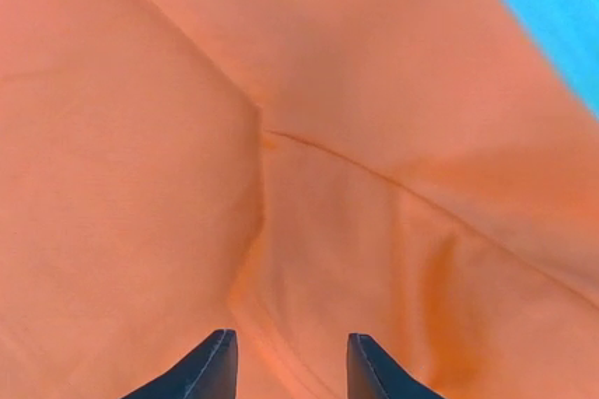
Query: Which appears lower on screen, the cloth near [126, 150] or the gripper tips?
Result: the gripper tips
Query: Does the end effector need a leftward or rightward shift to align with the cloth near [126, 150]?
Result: left
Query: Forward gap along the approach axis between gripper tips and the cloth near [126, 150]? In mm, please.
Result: approx. 79 mm
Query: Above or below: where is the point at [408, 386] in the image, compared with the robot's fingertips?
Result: below
